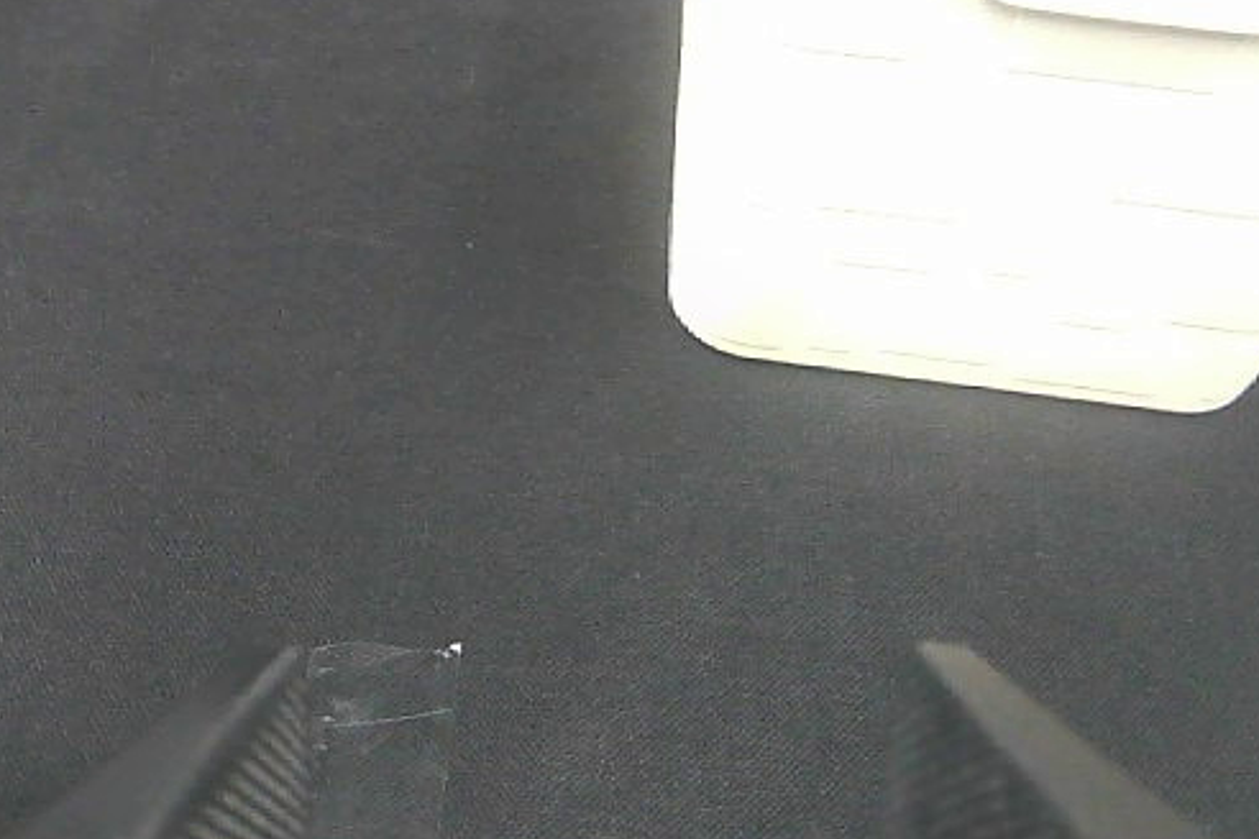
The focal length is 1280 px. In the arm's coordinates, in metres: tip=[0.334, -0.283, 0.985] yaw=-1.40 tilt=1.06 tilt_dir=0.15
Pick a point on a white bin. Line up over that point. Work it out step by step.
White bin: pixel (1012, 147)
Where the gripper would land: below the picture
Error right in the picture ≈ 0.129 m
Error up in the picture ≈ 0.243 m
Picture right, in the arm's axes = (cos(yaw), sin(yaw)) = (cos(-1.40), sin(-1.40)) = (0.170, -0.985)
Picture up, in the arm's axes = (-sin(yaw), cos(yaw)) = (0.985, 0.170)
Move = error right * picture right + error up * picture up = 0.129 * (0.170, -0.985) + 0.243 * (0.985, 0.170) = (0.261, -0.086) m
Target = tip + move = (0.334, -0.283) + (0.261, -0.086) = (0.595, -0.369) m
Length of the move = sqrt(0.261^2 + (-0.086)^2) = 0.275 m
Lined up before moving (within 0.02 m)? 0.275 >= 0.02, so no
